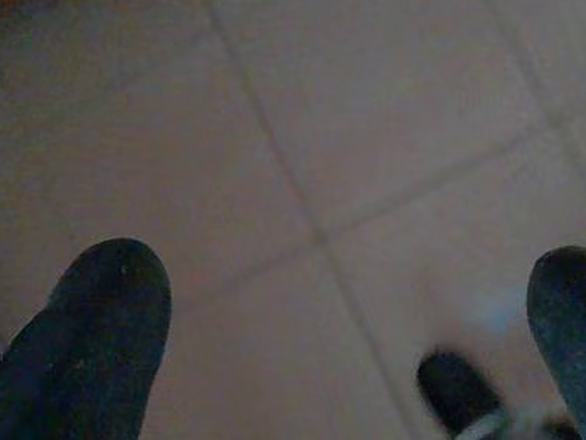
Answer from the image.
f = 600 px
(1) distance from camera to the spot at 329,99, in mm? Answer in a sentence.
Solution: The distance between the lens and the spot at 329,99 is 702 mm.
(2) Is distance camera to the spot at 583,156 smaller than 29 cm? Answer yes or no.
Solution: No.
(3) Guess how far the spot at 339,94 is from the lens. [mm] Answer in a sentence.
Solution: The distance between the lens and the spot at 339,94 is 699 mm.
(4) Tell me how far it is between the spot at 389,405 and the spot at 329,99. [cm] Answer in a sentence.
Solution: Taking depth into account, the spot at 389,405 and the spot at 329,99 are 35.8 cm apart.
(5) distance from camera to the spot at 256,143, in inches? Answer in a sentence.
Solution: The z-distance from the camera to the spot at 256,143 is 28.4 in.
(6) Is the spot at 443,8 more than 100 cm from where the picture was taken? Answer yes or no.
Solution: No.
